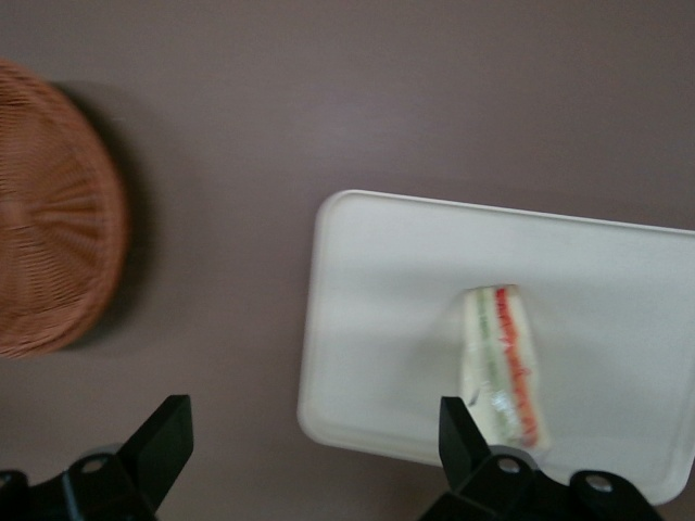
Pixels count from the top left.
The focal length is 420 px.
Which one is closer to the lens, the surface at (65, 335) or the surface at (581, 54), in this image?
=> The surface at (581, 54).
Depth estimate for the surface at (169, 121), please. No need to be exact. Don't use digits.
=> Four hundred eighteen millimetres.
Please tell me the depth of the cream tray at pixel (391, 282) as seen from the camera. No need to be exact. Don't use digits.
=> Four hundred thirteen millimetres.
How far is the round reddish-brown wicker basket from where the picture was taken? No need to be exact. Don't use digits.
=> Four hundred fifty-four millimetres.
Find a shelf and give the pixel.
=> Not in this picture.
